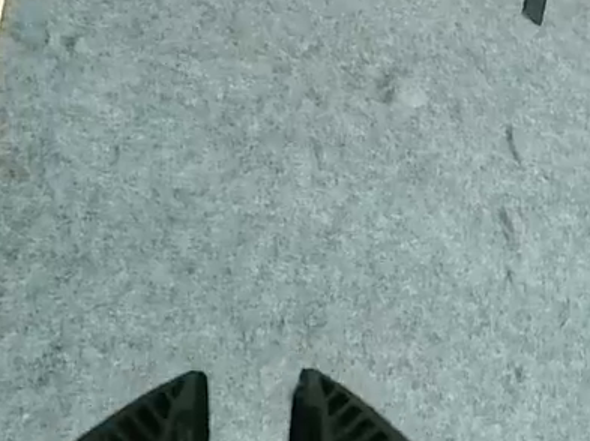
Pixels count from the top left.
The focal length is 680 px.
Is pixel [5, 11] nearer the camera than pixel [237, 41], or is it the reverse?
pixel [5, 11]

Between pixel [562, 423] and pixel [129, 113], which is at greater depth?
pixel [562, 423]

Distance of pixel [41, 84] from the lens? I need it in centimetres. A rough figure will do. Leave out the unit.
30

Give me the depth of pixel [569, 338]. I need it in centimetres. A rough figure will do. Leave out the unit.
44

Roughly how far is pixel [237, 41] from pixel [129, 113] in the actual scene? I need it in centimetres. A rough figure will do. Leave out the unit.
8

